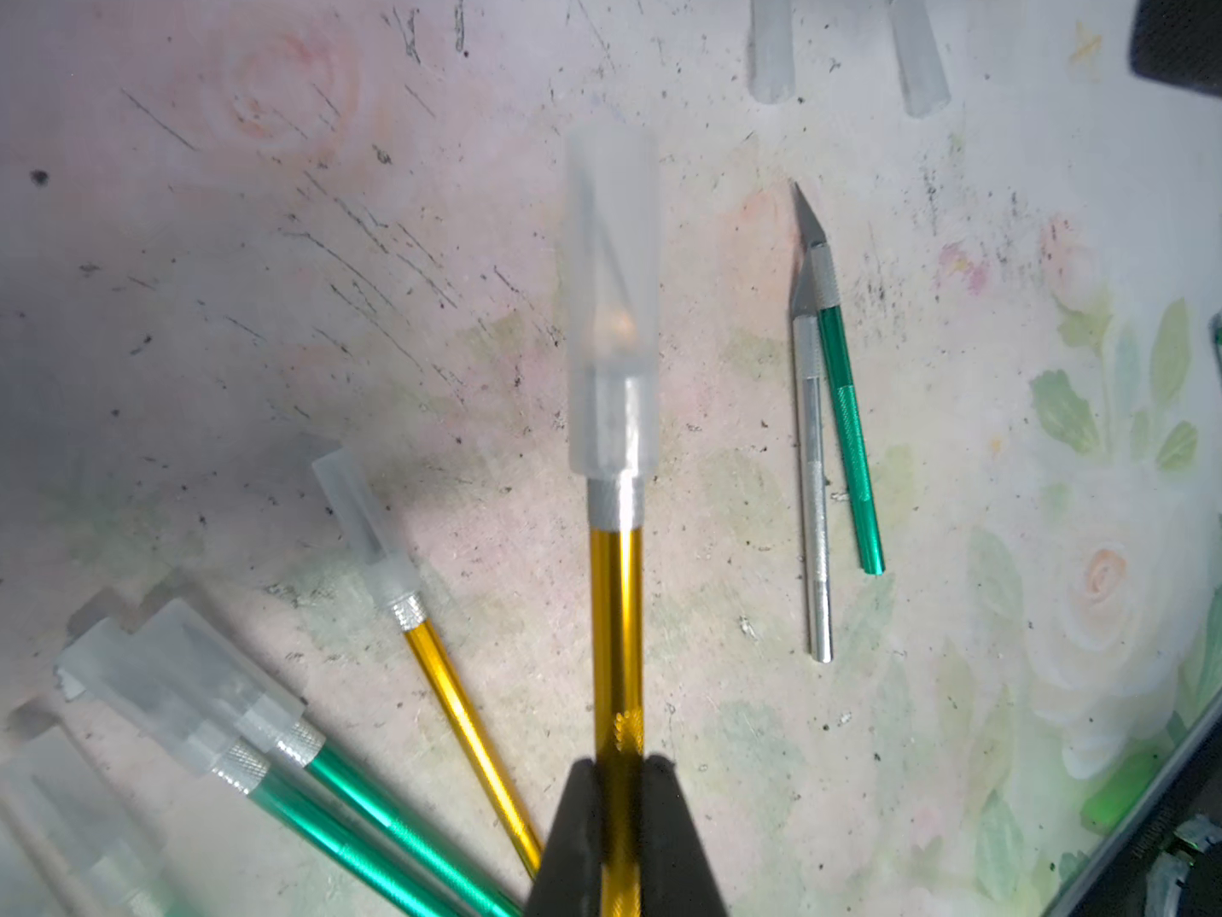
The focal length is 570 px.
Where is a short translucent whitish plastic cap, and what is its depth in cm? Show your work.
Location: (106, 662)
Edge pixels: (79, 638), (212, 765)
Span in the image = √((212 − 79)² + (765 − 638)²) = 184 px
Physical span ≈ 3.9 cm
Distance = focal length × physical span / span in the image = 570 × 3.9 / 184 = 12.1 cm
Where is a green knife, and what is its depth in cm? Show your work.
Location: (835, 346)
Edge pixels: (808, 204), (877, 574)
Span in the image = √((877 − 808)² + (574 − 204)²) = 376 px
Physical span ≈ 12.4 cm
Distance = focal length × physical span / span in the image = 570 × 12.4 / 376 = 18.8 cm
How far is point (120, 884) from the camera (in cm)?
13.3
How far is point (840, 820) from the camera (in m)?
0.213
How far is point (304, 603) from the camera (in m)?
0.147
